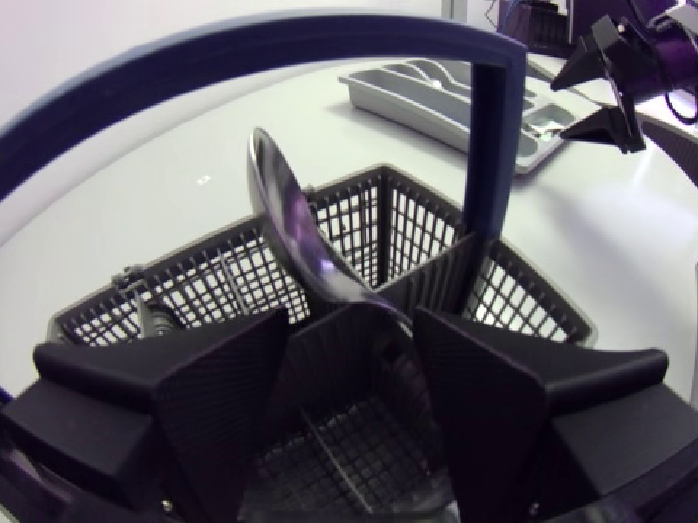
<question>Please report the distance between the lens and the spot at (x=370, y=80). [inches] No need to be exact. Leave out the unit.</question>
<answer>21</answer>
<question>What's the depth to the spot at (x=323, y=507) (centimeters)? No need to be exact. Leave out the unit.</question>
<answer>16</answer>
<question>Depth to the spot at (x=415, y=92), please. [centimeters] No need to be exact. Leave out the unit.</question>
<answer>50</answer>
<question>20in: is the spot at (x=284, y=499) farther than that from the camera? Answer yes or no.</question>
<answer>No</answer>
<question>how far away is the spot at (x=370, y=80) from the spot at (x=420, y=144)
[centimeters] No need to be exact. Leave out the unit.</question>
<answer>21</answer>
